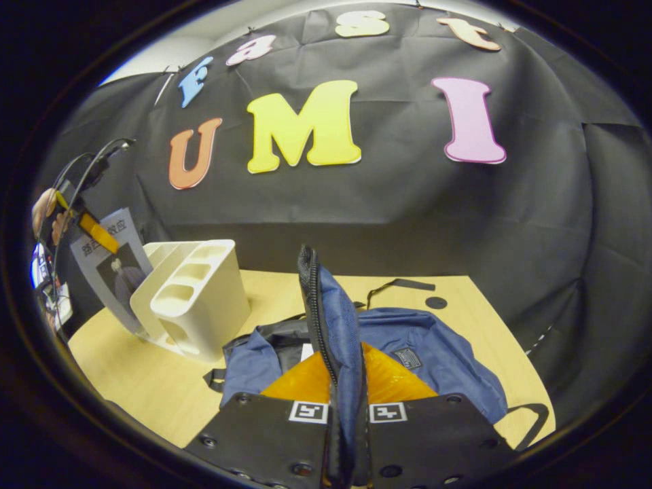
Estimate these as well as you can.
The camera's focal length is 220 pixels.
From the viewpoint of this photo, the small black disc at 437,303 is 456 mm away.
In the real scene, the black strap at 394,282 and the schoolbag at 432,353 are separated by 322 mm, point to point.
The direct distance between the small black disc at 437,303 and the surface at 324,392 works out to 465 mm.
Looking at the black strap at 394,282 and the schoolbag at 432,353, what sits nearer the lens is the schoolbag.
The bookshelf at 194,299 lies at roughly 288 mm from the camera.
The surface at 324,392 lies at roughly 80 mm from the camera.
